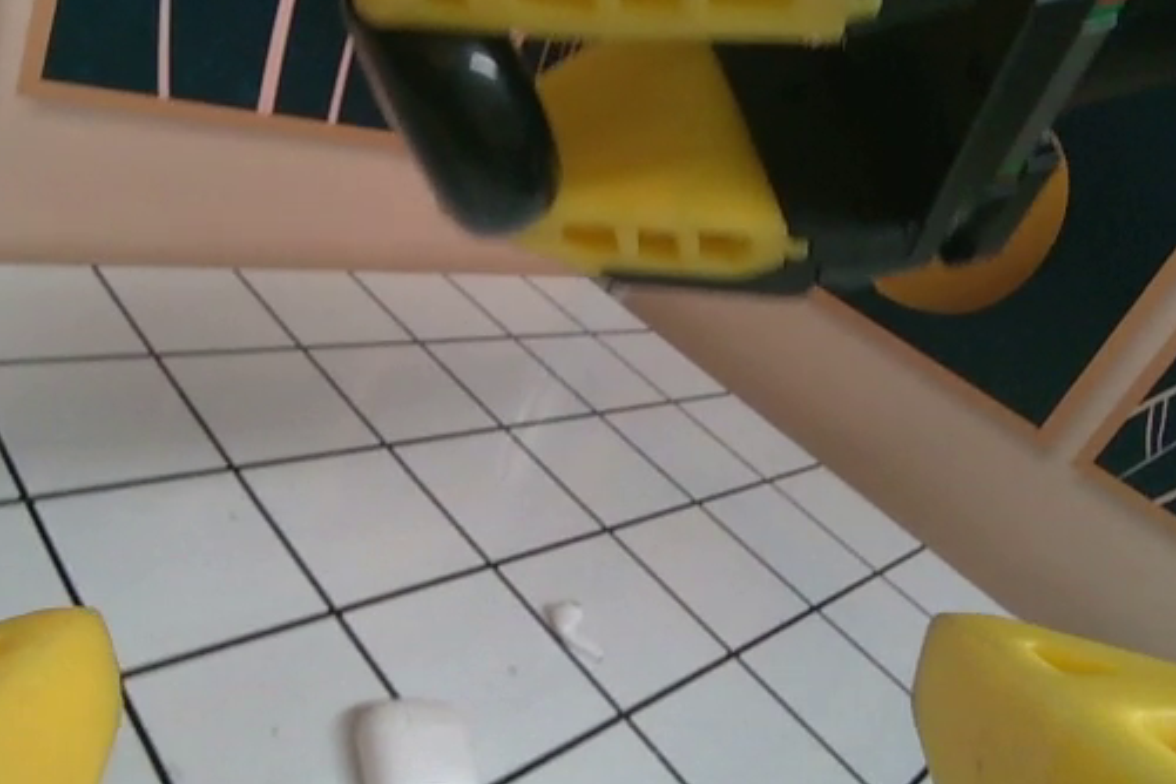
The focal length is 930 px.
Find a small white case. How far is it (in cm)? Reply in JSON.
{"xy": [411, 757], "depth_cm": 34.4}
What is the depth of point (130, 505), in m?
0.417
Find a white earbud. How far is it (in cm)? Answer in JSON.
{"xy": [569, 623], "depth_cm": 46.0}
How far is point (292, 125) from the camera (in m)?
0.636
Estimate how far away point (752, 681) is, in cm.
48.6
